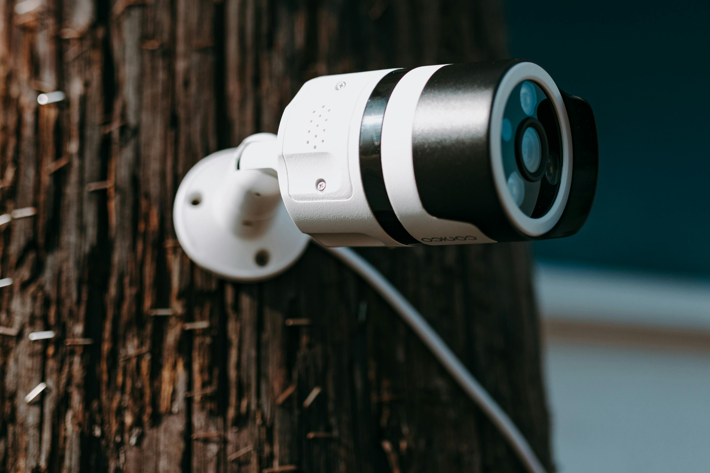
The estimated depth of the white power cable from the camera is 46 centimetres.
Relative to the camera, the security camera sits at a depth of 35 centimetres.
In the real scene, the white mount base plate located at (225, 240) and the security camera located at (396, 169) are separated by 11 centimetres, point to point.
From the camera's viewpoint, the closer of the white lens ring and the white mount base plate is the white lens ring.
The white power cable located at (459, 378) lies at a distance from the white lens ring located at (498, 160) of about 15 centimetres.
